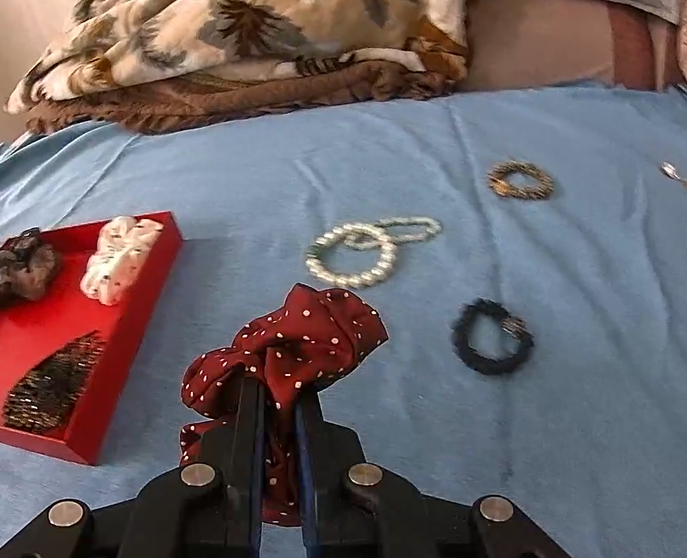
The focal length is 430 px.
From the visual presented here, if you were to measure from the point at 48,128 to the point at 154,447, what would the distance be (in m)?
0.783

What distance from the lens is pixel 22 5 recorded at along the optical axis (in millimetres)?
725

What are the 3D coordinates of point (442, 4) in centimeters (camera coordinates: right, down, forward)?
(14.1, -34.7, 45.8)

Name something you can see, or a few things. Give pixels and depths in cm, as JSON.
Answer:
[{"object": "leaf-print blanket", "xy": [265, 1], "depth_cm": 46.8}, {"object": "white scrunchie", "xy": [123, 258], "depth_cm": 31.4}, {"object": "dark red dotted scrunchie", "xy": [286, 348], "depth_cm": 11.9}, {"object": "blue bedsheet", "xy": [592, 424], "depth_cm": 21.2}]

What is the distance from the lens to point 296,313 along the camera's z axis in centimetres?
12.6

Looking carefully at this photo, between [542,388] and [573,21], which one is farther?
[573,21]

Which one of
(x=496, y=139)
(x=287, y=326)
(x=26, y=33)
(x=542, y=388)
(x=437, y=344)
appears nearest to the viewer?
(x=287, y=326)

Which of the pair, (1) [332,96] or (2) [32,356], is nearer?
(2) [32,356]

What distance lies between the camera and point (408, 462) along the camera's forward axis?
219mm

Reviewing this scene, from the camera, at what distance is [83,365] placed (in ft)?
0.812

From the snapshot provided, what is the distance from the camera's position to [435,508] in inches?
2.98

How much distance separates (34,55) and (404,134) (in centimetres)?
109.6

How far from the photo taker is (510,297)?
0.960 ft

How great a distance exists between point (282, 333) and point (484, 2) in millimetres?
594

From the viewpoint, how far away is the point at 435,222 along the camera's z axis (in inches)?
14.19

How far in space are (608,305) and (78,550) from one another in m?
0.323

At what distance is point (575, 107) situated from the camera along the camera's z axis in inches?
18.73

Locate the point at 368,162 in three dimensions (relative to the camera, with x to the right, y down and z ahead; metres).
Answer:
(0.029, -0.123, 0.442)
